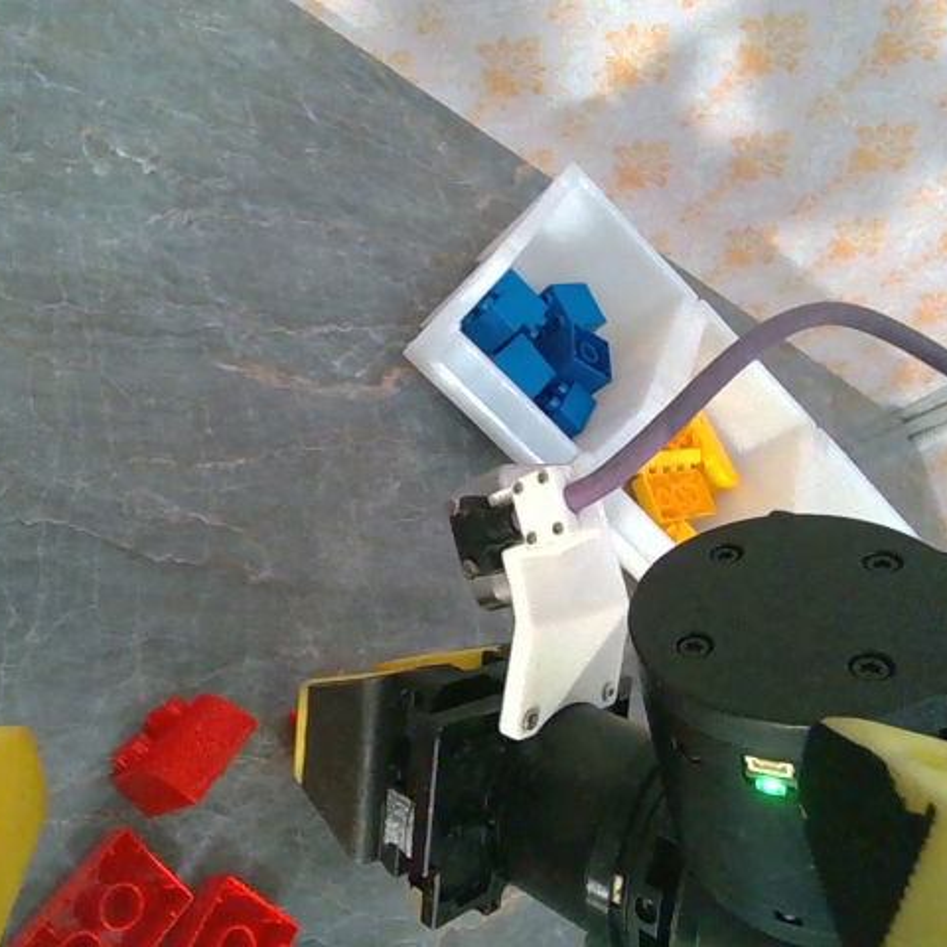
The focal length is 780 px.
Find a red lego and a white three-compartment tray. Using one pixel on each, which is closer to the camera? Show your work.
Red lego: at (168, 768), depth ≈ 23.6 cm
White three-compartment tray: at (571, 237), depth ≈ 50.0 cm
Depths: 23.6 < 50.0
Answer: red lego
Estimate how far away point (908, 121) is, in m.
0.605
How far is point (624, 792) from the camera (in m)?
0.194
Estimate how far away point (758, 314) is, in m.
0.781
